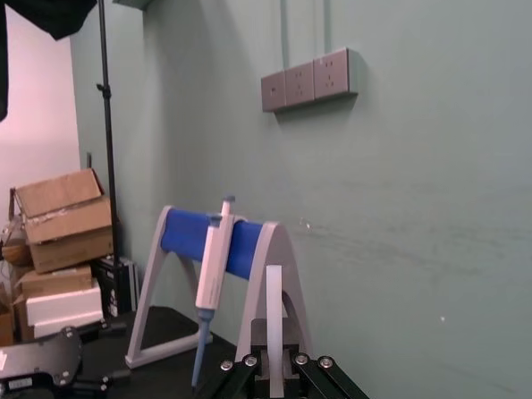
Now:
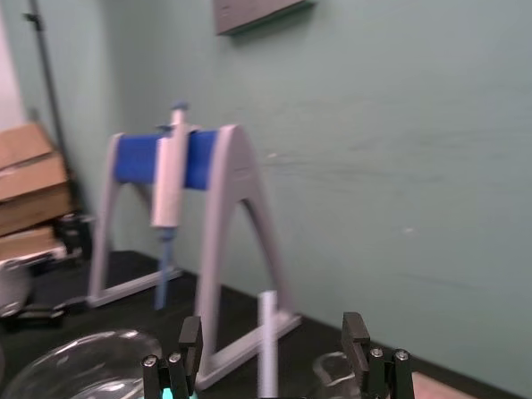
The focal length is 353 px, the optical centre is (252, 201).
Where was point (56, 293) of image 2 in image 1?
[96, 348]
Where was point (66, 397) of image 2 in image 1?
out of view
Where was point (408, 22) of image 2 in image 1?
[444, 120]
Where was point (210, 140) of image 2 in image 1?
[252, 233]
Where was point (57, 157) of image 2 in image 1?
[106, 202]
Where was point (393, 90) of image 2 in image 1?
[429, 180]
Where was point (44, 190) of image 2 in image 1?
[90, 231]
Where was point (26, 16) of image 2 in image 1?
[98, 86]
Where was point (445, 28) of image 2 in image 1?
[480, 129]
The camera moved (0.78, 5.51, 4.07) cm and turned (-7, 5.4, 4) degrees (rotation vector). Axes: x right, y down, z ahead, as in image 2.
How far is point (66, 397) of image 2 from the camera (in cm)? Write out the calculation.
In image 1: out of view, so can't triangulate
Estimated depth: about 26.0 cm
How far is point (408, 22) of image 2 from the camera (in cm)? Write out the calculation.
In image 1: (444, 120)
Lens distortion: small
With the camera's turn undone = (444, 120) rotated by (7, -5.4, -4) degrees = (402, 66)
Disparity in y = 66 - 22 = 44 px
Pixels from centre = 66 - 201 = -135 px
Depth = (focal length * move down - pixels from centre * move ahead) / disparity = (353 * 5.51 - (-135) * 4.07) / 44 = (1945.03 - (-549.45)) / 44 = 2494.48 / 44 = 56.7 cm
